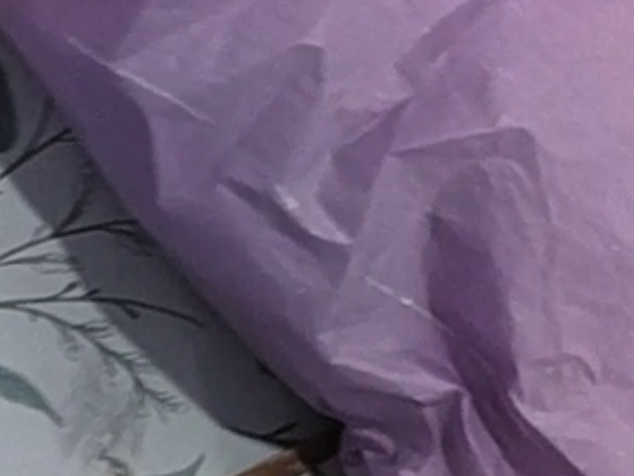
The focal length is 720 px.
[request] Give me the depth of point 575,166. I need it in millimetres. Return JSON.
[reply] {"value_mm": 171}
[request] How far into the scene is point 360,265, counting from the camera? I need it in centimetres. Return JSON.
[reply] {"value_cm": 16}
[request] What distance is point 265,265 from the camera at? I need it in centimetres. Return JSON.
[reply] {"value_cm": 15}
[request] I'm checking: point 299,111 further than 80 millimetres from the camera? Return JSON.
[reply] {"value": true}
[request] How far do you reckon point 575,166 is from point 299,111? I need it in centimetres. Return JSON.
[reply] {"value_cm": 7}
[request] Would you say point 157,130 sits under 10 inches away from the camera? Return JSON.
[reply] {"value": true}
